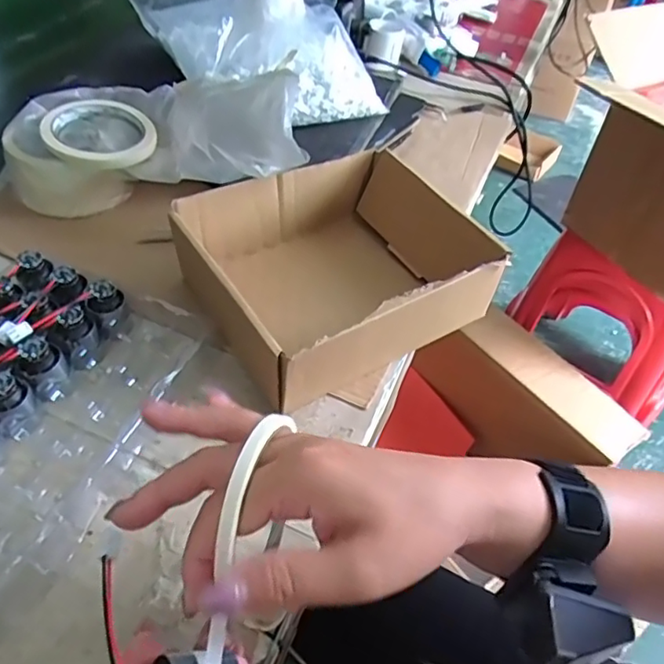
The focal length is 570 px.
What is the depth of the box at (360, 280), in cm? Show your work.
Edges: (233, 353), (485, 230)
Real size: about 23.0 cm
Size in the image = sqrt((485 - 233)^2 + (353 - 230)^2) = 280 px
Depth = focal length * real size / size in the image = 570 * 23.0 / 280 = 46.8 cm
